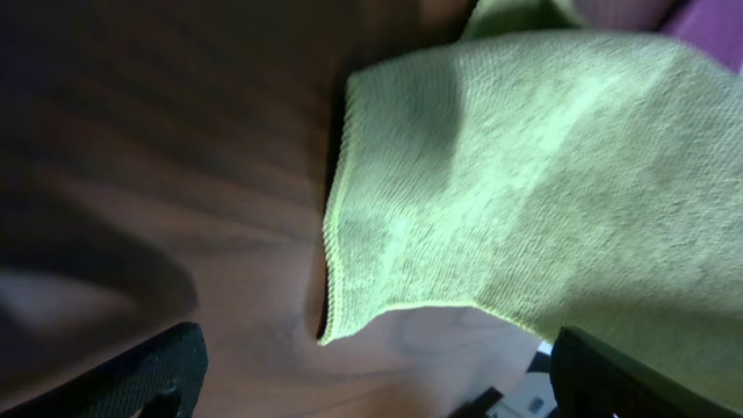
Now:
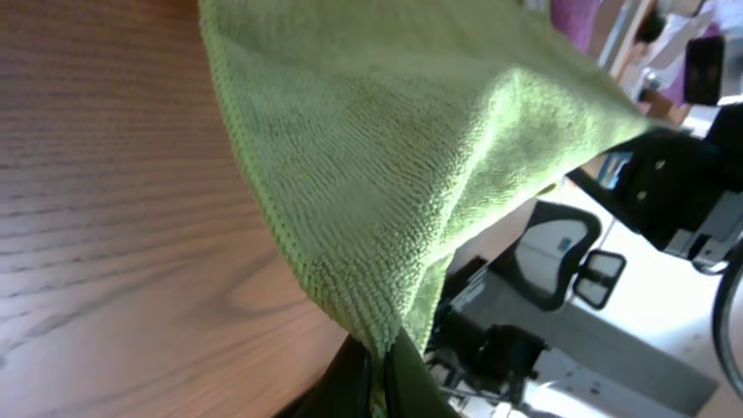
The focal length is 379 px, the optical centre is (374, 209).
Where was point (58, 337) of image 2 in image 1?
[43, 289]
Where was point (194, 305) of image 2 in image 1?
[253, 325]
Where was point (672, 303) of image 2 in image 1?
out of view
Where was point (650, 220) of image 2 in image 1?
out of view
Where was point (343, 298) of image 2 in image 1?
moved
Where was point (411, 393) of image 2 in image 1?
on the gripper
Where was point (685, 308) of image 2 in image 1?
out of view
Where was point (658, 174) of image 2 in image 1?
out of view
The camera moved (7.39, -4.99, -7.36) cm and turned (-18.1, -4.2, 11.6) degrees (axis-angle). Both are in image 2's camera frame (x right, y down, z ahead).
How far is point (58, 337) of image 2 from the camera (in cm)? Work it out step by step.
Match in image 1: (43, 289)
Lens distortion: small
Without the rotation = (43, 289) rotated by (18.1, 4.2, -11.6) degrees = (109, 224)
Shift in y = 224 − 337 = -113 px
Pixels from centre = 224 − 209 = 15 px
Depth = (focal length × move down − pixels from centre × move ahead) / shift = (379 × (-4.99) − 15 × (-7.36)) / (-113) = (-1891.21 − (-110.4)) / (-113) = -1780.81 / (-113) = 15.8 cm
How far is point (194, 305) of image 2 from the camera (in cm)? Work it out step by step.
Match in image 1: (253, 325)
Lens distortion: small
Without the rotation = (253, 325) rotated by (18.1, 4.2, -11.6) degrees = (301, 219)
Shift in x = 301 − 194 = 107 px
Pixels from centre = 301 − 374 = -73 px
Depth = (focal length × move right − pixels from centre × move ahead) / shift = (379 × 7.39 − (-73) × (-7.36)) / 107 = (2800.81 − 537.28) / 107 = 2263.53 / 107 = 21.2 cm
